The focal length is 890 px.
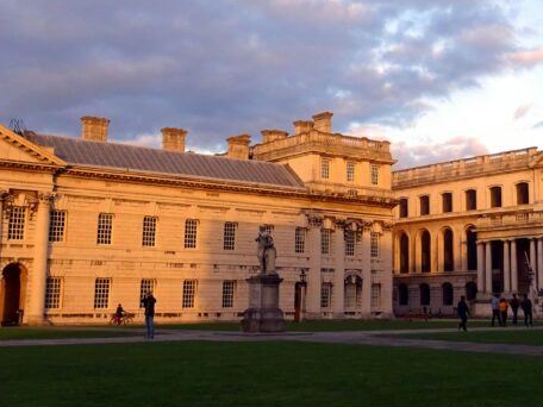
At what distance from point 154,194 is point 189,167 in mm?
4786

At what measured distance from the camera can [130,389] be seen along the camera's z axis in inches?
643

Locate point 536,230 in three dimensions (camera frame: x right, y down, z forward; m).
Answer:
(21.54, 2.24, 70.48)

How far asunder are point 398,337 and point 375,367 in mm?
14086

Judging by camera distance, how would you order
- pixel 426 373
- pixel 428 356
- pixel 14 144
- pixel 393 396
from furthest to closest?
pixel 14 144
pixel 428 356
pixel 426 373
pixel 393 396

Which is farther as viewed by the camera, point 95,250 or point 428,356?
point 95,250

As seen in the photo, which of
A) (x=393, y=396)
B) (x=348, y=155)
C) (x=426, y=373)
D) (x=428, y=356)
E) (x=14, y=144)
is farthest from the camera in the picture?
(x=348, y=155)

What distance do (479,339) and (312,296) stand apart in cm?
3422

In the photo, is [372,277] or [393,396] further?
[372,277]

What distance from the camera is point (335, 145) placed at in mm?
67516

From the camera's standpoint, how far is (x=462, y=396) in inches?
565

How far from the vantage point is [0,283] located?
180 feet

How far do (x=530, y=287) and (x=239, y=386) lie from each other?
55.6 meters

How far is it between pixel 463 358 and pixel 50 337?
65.1 ft

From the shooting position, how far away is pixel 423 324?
2017 inches

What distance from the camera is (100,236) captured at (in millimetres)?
58380

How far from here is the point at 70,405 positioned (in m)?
14.5

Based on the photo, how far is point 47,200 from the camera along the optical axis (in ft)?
183

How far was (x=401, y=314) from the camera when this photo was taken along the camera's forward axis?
7948 cm

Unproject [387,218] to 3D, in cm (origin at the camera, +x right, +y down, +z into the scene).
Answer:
(917, 120, 6971)

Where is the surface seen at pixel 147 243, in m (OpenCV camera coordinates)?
(-7.98, 2.57, 59.75)

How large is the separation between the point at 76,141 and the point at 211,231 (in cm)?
1072
